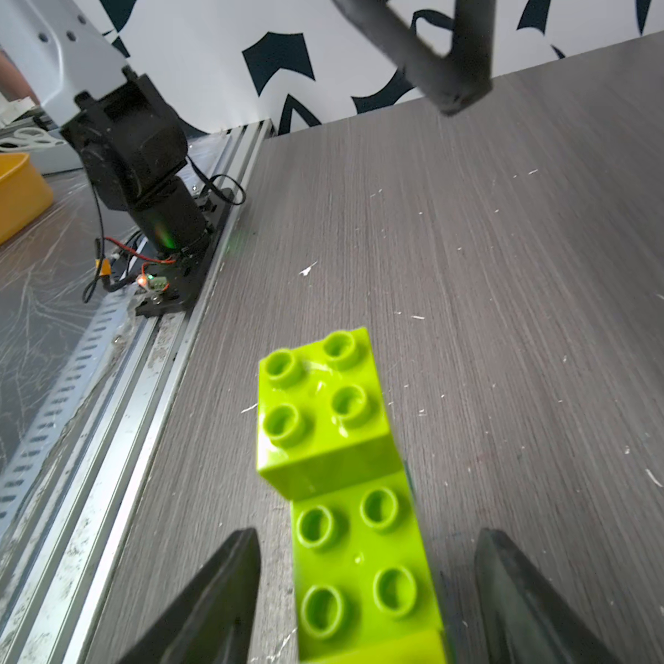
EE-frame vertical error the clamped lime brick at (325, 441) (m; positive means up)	+0.03
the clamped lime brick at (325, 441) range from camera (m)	0.09
